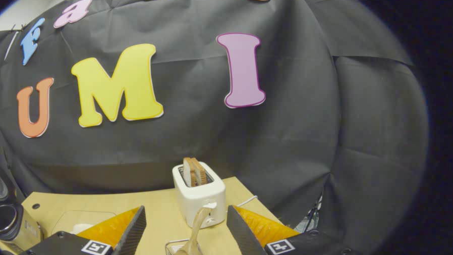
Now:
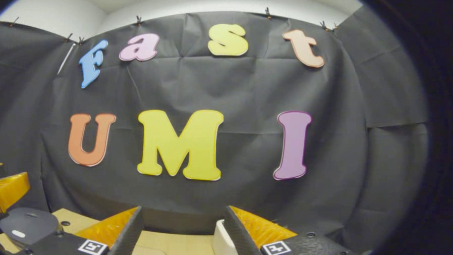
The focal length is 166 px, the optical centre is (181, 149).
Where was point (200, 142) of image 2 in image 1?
[134, 77]
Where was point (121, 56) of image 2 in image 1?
[55, 25]
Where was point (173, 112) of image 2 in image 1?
[104, 56]
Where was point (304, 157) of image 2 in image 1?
[259, 81]
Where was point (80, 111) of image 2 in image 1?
[23, 86]
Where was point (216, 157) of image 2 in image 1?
[154, 90]
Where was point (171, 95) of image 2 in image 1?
[101, 41]
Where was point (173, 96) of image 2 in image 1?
[103, 42]
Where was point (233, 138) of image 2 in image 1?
[170, 67]
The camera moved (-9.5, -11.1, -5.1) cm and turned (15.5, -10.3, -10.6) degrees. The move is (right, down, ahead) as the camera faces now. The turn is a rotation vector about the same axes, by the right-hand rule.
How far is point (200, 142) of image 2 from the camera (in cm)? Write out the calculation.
In image 1: (134, 77)
Lens distortion: too large to triangulate
Depth by eye ≈ 63.2 cm
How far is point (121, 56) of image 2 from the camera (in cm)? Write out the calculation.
In image 1: (55, 25)
Lens distortion: too large to triangulate
Depth by eye ≈ 75.8 cm
